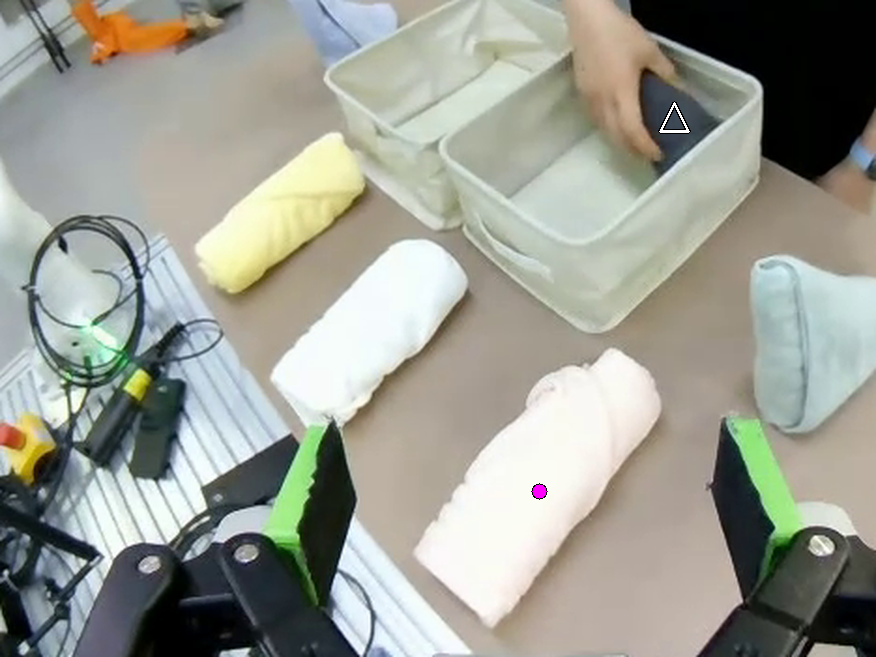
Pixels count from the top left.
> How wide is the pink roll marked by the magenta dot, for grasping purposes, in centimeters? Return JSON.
{"result_cm": 9.9}
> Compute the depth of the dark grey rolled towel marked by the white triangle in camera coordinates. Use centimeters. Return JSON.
{"result_cm": 68.6}
